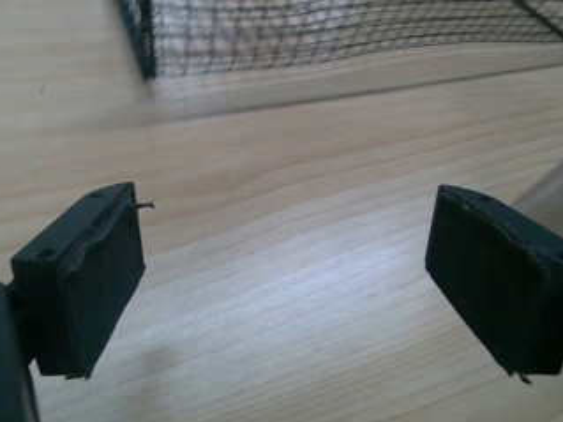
Prompt: Which is more close to camera, the spot at pixel x=55, y=170 or the spot at pixel x=279, y=37?
A: the spot at pixel x=279, y=37
B: the spot at pixel x=55, y=170
Response: B

Prompt: Which is more close to camera, the spot at pixel x=256, y=115 or the spot at pixel x=244, y=241?
A: the spot at pixel x=256, y=115
B: the spot at pixel x=244, y=241
Response: B

Prompt: Which is more close to camera, the spot at pixel x=366, y=232 or the spot at pixel x=172, y=20?
A: the spot at pixel x=172, y=20
B: the spot at pixel x=366, y=232
Response: B

Prompt: Roughly how far is the spot at pixel x=55, y=170 from the spot at pixel x=279, y=37 in the actual scene?
A: 11.9 cm
B: 16.7 cm
Response: B

Prompt: How much distance separates the camera from the spot at pixel x=348, y=202?
A: 18.8 cm
B: 37.7 cm
Response: A

Prompt: Roughly how far is the spot at pixel x=256, y=115 from the spot at pixel x=244, y=241 in the actual scene?
A: 7.9 cm
B: 16.6 cm
Response: A

Prompt: How far is the spot at pixel x=348, y=202 away from the spot at pixel x=172, y=20?
A: 3.9 cm
B: 6.4 cm
C: 10.3 cm
D: 16.7 cm
Response: D

